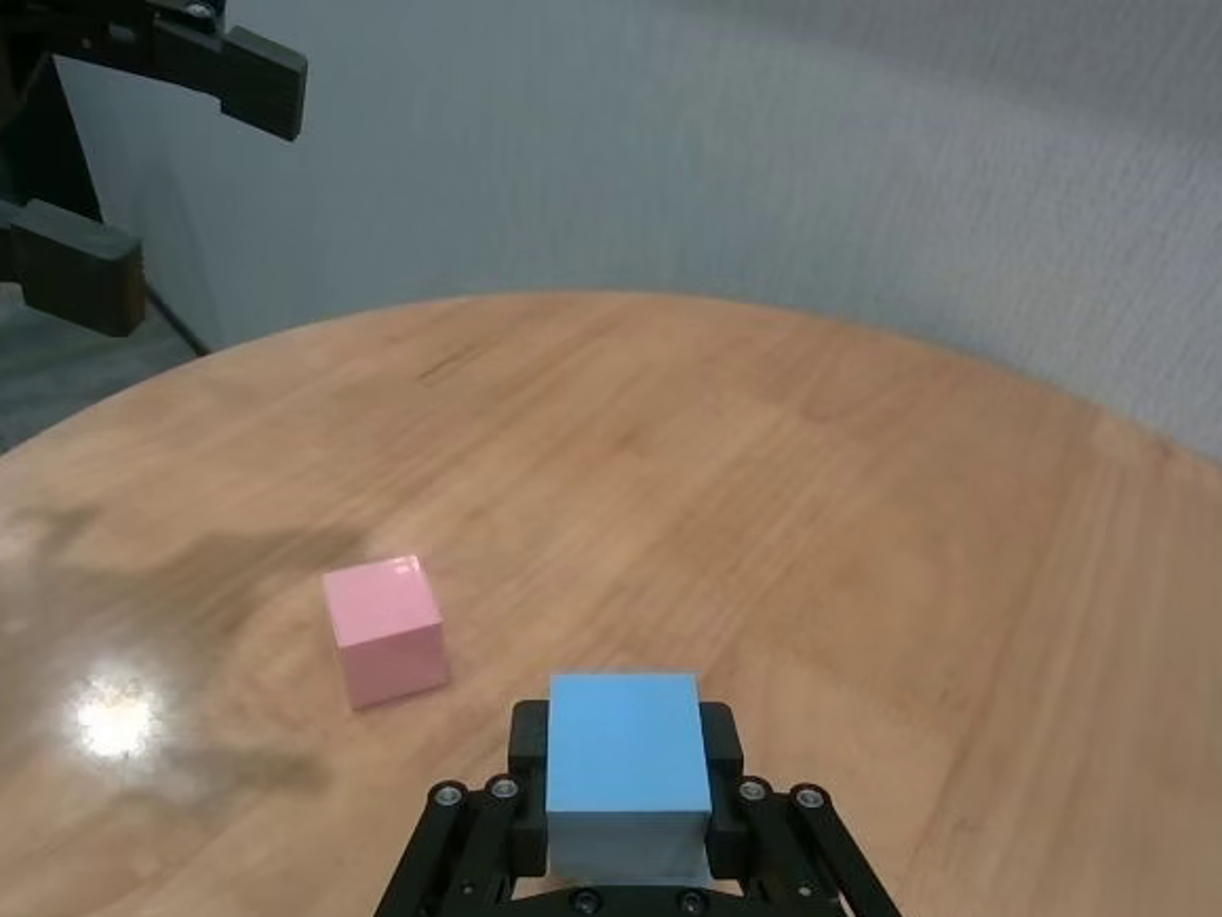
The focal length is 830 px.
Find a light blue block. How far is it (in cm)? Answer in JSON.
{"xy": [631, 795], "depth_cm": 13.9}
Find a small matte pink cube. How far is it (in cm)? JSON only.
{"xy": [382, 601], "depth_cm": 24.5}
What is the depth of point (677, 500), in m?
0.335
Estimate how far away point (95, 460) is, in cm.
33.6
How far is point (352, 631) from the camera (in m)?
0.236
